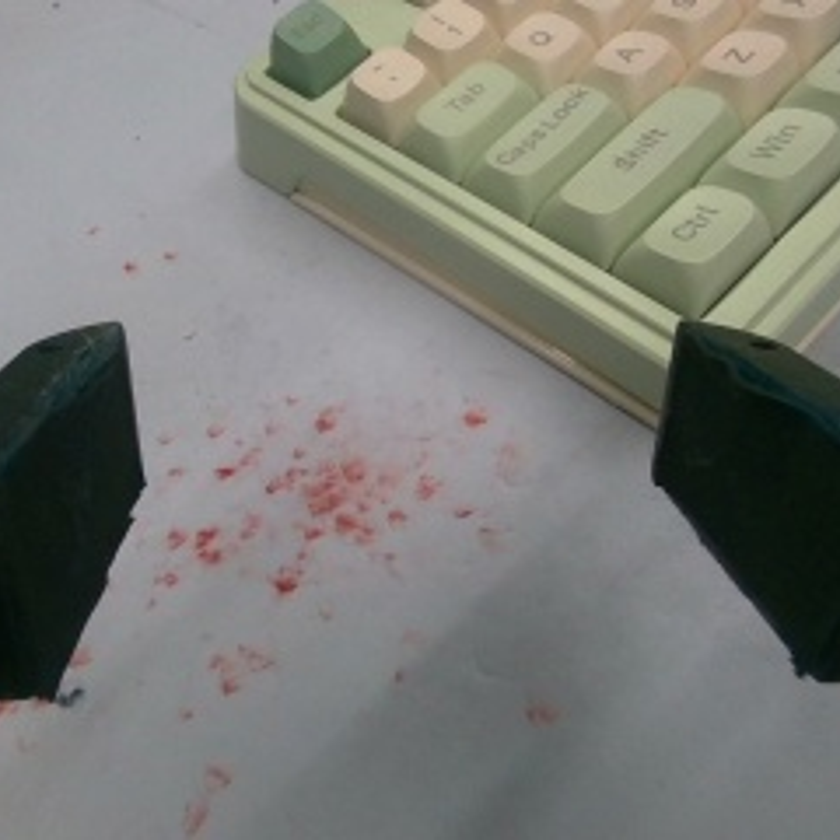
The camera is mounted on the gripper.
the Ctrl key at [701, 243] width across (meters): 0.022
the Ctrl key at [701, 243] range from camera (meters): 0.129
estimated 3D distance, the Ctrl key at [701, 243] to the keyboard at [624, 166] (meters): 0.023
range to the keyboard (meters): 0.141
